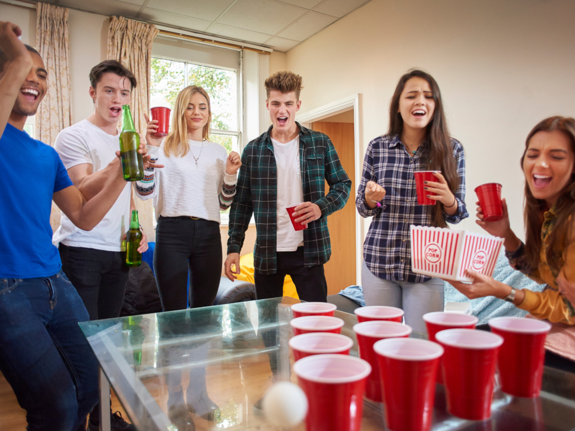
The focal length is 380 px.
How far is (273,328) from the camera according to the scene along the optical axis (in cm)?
71

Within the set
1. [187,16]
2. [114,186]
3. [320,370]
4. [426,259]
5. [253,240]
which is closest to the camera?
[320,370]

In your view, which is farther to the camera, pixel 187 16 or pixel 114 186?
pixel 187 16

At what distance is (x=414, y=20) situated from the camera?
152 centimetres

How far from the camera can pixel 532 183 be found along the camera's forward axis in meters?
0.49

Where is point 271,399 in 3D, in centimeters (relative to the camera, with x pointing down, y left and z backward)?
(15, 1, -31)

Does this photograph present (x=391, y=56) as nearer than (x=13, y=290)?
No

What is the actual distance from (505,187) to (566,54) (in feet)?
0.63

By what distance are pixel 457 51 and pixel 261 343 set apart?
114 centimetres

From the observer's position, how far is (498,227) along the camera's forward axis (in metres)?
0.56

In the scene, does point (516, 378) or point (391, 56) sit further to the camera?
point (391, 56)

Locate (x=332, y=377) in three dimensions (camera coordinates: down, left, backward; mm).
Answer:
(137, -38, -319)

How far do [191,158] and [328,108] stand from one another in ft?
3.54

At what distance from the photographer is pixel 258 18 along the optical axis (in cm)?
134

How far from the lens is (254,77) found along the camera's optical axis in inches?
92.8

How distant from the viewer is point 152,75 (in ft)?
8.03

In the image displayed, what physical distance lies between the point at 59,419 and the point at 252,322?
38 cm

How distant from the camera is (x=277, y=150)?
1.17 m

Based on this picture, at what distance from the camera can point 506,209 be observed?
0.54 m

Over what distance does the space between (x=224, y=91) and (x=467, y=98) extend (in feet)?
6.33

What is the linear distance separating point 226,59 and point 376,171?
72.9 inches

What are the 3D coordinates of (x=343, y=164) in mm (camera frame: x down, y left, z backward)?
(-380, -416, -2825)

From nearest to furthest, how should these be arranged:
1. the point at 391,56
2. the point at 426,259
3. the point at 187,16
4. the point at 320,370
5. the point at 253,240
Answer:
the point at 320,370, the point at 426,259, the point at 187,16, the point at 391,56, the point at 253,240
